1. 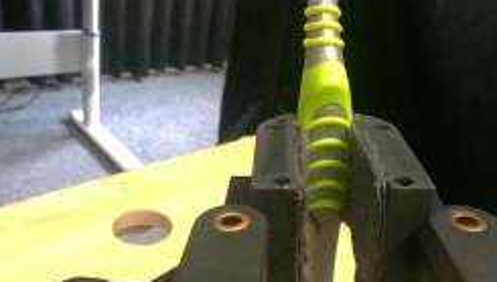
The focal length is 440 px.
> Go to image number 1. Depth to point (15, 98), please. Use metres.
1.97 meters
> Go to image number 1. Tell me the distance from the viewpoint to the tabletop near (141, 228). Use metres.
0.39 meters
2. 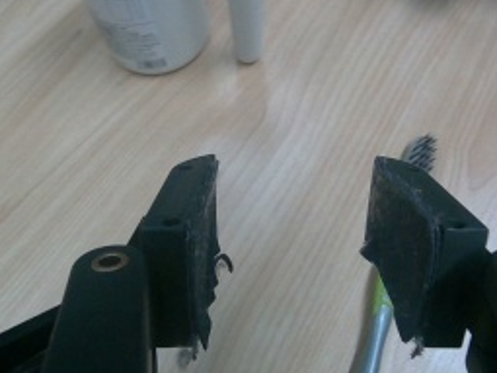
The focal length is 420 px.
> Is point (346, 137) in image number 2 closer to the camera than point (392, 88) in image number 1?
yep
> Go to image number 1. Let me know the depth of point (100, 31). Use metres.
2.11 meters
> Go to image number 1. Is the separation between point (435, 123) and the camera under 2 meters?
yep
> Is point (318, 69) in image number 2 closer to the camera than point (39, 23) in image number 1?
yep
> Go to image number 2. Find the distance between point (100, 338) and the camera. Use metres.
0.06 meters
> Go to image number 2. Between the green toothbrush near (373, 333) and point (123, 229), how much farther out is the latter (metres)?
0.04 meters
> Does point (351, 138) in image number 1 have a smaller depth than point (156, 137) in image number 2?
yep
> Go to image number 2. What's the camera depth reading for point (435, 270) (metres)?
0.08 meters
